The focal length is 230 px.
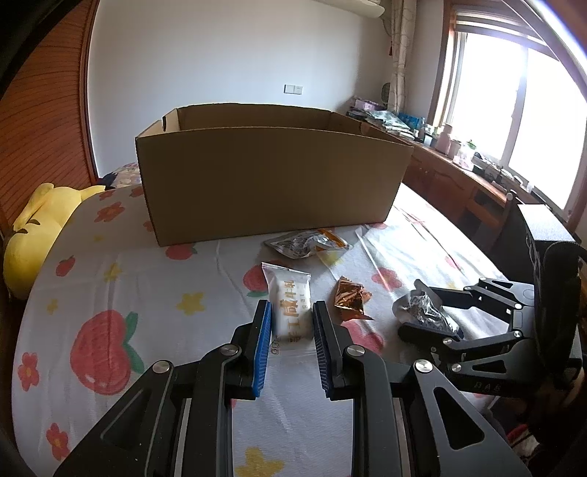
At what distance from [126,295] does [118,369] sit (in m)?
0.07

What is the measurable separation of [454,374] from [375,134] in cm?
29.6

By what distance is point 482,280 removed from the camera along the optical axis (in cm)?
16.4

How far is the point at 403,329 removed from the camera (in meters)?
0.15

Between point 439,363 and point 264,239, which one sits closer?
point 439,363

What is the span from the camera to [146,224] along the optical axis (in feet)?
0.74

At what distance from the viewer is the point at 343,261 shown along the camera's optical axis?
0.22 meters

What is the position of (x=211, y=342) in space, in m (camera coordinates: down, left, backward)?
(0.064, 0.057, -0.141)

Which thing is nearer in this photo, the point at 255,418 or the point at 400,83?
the point at 255,418

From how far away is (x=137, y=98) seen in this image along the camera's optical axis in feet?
3.71

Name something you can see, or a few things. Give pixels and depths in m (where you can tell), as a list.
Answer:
- yellow plush toy [40, 228]
- cluttered wooden sideboard [459, 176]: 0.952 m
- white snack packet [292, 301]: 0.118 m
- silver packet [427, 316]: 0.154 m
- open cardboard box [272, 191]: 0.202 m
- flowered cloth [110, 279]: 0.160 m

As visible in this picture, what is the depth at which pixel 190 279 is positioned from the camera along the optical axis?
0.588 feet

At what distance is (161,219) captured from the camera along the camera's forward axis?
0.18 meters

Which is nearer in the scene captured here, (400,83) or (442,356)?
(442,356)

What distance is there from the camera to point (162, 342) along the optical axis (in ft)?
0.43

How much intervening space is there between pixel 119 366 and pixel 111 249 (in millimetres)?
137

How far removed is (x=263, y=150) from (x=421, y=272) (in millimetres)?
206

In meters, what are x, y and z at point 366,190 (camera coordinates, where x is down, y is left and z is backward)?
(-0.068, -0.082, -0.239)
